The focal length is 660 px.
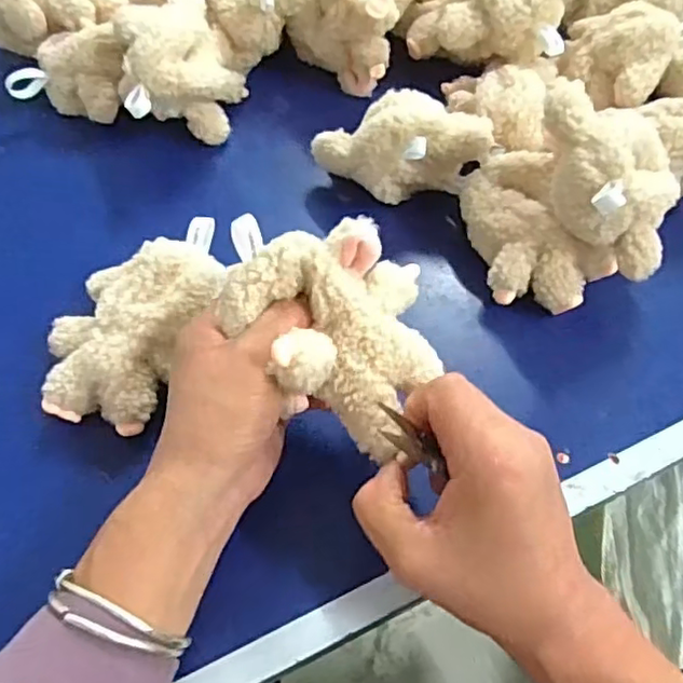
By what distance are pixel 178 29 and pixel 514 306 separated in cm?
31.3

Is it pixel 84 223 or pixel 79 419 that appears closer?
pixel 79 419

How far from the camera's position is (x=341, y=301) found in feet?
1.088

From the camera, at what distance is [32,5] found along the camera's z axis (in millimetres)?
529

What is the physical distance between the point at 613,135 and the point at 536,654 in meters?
0.283

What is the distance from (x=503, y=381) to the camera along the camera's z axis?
416 millimetres

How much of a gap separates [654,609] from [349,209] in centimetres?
57.3

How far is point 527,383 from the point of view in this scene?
41.7 cm

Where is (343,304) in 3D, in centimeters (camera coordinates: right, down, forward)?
(0.1, -1.8, 33.2)

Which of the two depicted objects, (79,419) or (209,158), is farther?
(209,158)

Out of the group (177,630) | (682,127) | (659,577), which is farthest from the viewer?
(659,577)

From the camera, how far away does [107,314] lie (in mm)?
388

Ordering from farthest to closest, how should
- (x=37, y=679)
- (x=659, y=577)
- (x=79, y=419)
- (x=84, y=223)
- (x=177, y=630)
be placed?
(x=659, y=577), (x=84, y=223), (x=79, y=419), (x=177, y=630), (x=37, y=679)

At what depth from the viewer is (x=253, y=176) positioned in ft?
1.699

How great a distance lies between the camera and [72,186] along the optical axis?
511 mm

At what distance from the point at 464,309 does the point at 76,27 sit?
14.96 inches

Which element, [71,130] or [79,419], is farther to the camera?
[71,130]

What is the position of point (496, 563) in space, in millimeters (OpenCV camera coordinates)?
(66, 94, 279)

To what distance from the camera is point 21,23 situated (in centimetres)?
53.3

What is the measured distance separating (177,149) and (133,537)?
13.48 inches

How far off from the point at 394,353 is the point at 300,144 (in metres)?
0.261

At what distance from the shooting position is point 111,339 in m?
0.382

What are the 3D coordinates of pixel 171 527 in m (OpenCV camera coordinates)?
(-0.076, 0.083, 0.298)
